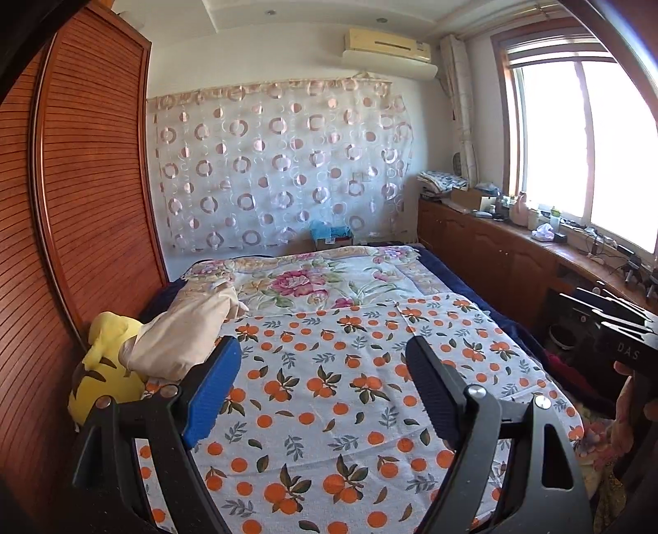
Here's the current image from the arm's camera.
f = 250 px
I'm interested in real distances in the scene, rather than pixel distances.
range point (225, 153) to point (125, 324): 1650mm
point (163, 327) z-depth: 371mm
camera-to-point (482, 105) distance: 1443mm
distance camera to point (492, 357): 358mm
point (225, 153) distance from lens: 1736mm
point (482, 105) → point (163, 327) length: 2436mm
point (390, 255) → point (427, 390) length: 1408mm
